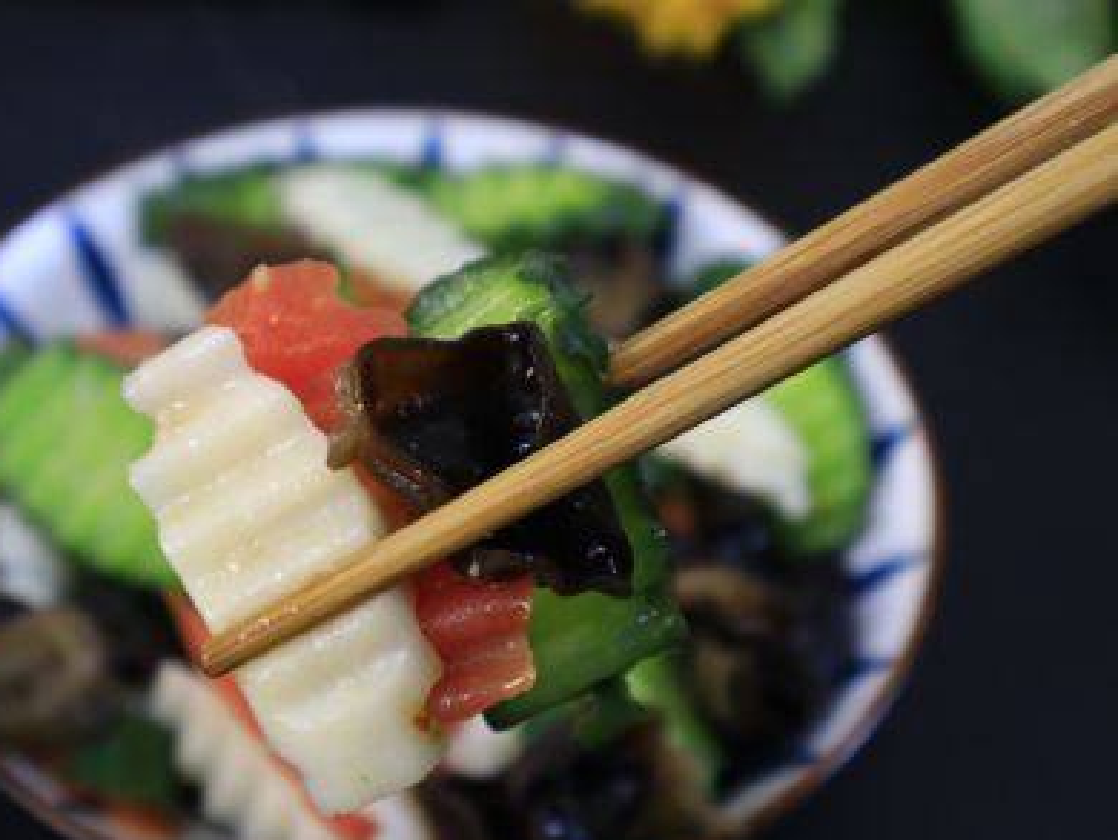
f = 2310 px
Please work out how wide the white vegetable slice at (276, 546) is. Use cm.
2 centimetres
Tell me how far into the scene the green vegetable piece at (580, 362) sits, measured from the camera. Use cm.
27 centimetres
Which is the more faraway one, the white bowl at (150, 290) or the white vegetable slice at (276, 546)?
the white bowl
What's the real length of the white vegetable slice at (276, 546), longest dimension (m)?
0.06 metres
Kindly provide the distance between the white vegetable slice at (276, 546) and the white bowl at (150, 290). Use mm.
157 millimetres
